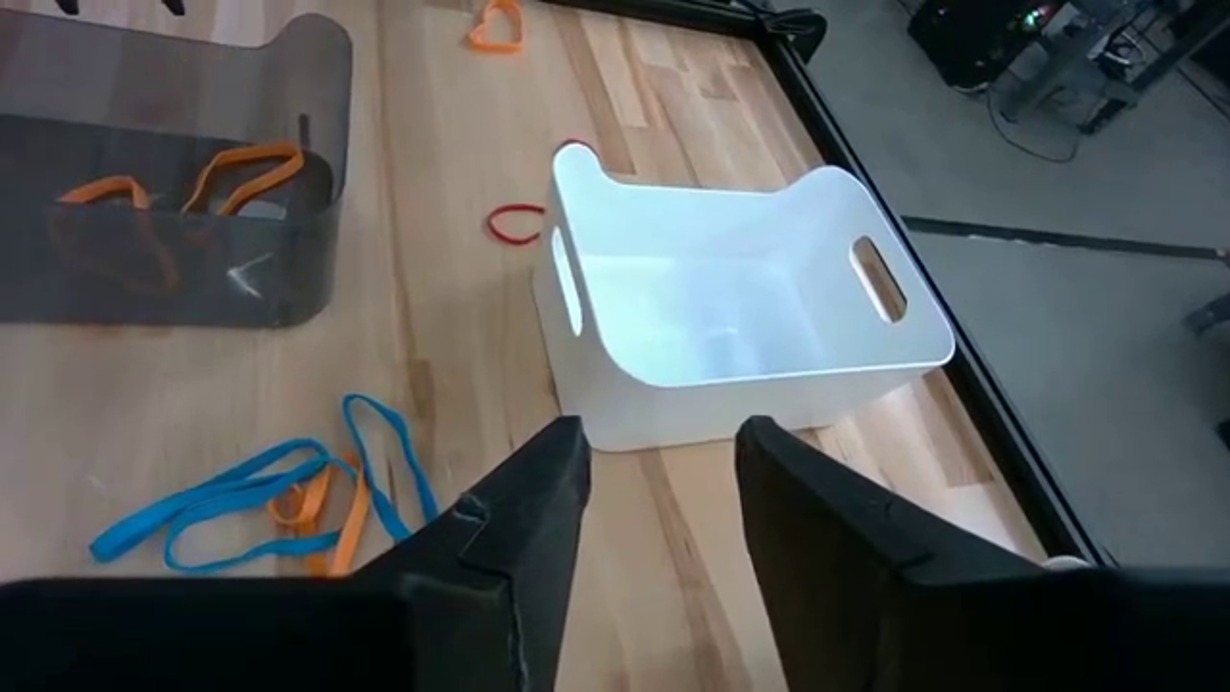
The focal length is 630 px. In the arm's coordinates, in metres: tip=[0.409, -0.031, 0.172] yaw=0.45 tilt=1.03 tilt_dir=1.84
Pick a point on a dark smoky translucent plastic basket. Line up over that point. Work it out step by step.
Dark smoky translucent plastic basket: at (125, 102)
Spot straight below the gripper: (510, 653)
Offset right in the image ~ -0.228 m
Offset up in the image ~ 0.238 m
Image right, in the arm's axes = (cos(yaw), sin(yaw)) = (cos(0.45), sin(0.45)) = (0.900, 0.435)
Image up, in the arm's axes = (-sin(yaw), cos(yaw)) = (-0.435, 0.900)
Move = offset right * image right + offset up * image up = -0.228 * (0.900, 0.435) + 0.238 * (-0.435, 0.900) = (-0.309, 0.115) m
Target = tip + move = (0.409, -0.031) + (-0.309, 0.115) = (0.100, 0.084) m
Length of the move = sqrt((-0.309)**2 + 0.115**2) = 0.330 m
Lined up before the move (within 0.02 m)? 0.330 >= 0.02, so no
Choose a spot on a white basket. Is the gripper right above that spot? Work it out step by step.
White basket: at (715, 318)
Spot straight below the gripper: (510, 653)
Offset right in the image ~ 0.103 m
Offset up in the image ~ 0.191 m
Image right, in the arm's axes = (cos(yaw), sin(yaw)) = (cos(0.45), sin(0.45)) = (0.900, 0.435)
Image up, in the arm's axes = (-sin(yaw), cos(yaw)) = (-0.435, 0.900)
Move = offset right * image right + offset up * image up = 0.103 * (0.900, 0.435) + 0.191 * (-0.435, 0.900) = (0.010, 0.217) m
Target = tip + move = (0.409, -0.031) + (0.010, 0.217) = (0.419, 0.186) m
Length of the move = sqrt(0.010**2 + 0.217**2) = 0.217 m
Lined up (within 0.02 m)? 0.217 >= 0.02, so no
